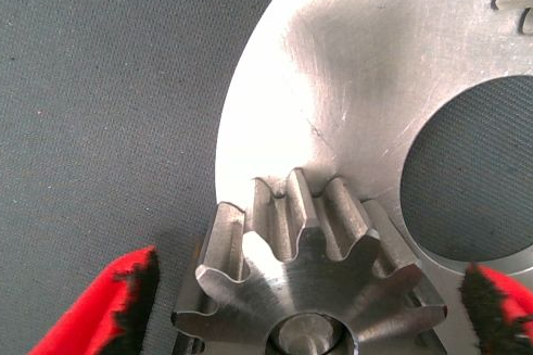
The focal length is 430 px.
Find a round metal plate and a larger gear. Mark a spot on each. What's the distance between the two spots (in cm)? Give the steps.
Round metal plate: pixel (384, 26), depth: about 9.0 cm
Larger gear: pixel (316, 316), depth: about 8.0 cm
Difference in the image plane: about 6.0 cm
Depth difference = 9.0 - 8.0 = 1.0 cm
Total distance = sqrt(difference in the image plane^2 + depth difference^2) = sqrt(6.0^2 + 1.0^2) = 6.1 cm
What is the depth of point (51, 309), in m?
0.117
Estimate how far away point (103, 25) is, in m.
0.095
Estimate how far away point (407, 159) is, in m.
0.106
